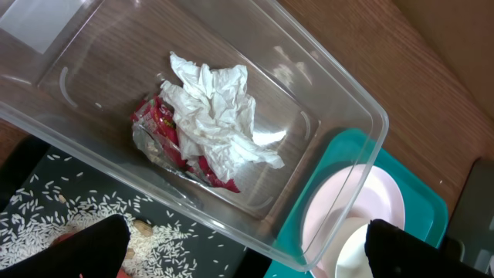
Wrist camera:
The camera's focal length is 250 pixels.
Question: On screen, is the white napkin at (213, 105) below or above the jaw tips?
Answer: Above

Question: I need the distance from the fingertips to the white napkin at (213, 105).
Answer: 189 mm

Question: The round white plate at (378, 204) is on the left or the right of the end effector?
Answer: Right

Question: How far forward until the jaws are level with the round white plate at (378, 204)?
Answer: 240 mm

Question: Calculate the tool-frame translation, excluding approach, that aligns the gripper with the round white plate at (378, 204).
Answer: Right: 208 mm, down: 192 mm

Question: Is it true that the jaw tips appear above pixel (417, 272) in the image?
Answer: Yes

